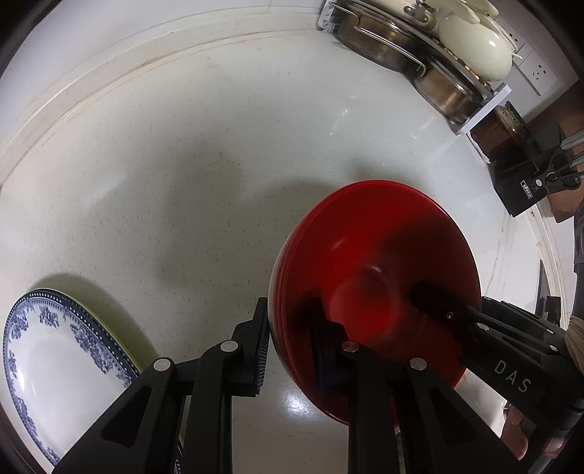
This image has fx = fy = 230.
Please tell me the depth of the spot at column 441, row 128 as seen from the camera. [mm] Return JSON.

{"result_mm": 294}

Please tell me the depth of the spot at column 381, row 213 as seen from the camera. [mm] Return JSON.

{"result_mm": 122}

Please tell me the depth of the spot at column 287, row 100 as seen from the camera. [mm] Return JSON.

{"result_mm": 219}

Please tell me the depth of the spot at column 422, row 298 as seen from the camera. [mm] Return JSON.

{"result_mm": 120}

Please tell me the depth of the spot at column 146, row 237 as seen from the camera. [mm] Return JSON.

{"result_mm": 147}

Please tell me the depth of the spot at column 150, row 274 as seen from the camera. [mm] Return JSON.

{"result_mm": 140}

